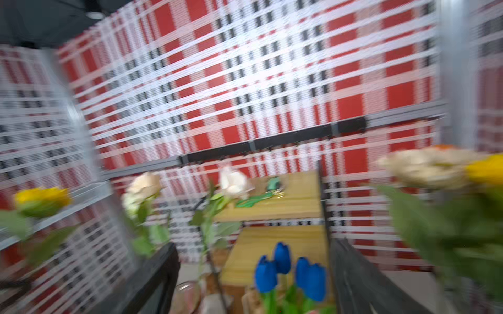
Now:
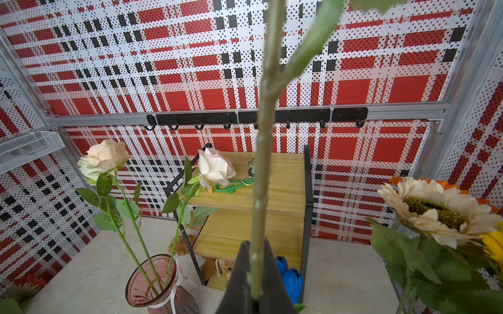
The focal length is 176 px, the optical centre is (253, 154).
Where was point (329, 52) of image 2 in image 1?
[322, 79]
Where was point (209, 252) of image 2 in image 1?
[236, 280]
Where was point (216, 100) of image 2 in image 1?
[233, 135]
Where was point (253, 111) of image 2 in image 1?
[265, 138]
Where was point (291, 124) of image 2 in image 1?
[302, 145]
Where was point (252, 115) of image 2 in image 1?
[265, 140]
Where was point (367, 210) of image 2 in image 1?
hidden
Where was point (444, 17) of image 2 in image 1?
[411, 35]
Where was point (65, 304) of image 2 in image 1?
out of view
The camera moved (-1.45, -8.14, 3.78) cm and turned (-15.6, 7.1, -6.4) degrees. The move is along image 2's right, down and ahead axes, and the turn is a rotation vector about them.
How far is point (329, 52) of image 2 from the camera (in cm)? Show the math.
Match in image 1: (322, 79)
Lens distortion: small, but non-square pixels can throw off triangulation
Depth by eye ≈ 39.5 cm
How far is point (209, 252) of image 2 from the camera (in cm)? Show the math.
Match in image 1: (236, 280)
Lens distortion: small, but non-square pixels can throw off triangulation
Depth by eye ≈ 45.5 cm
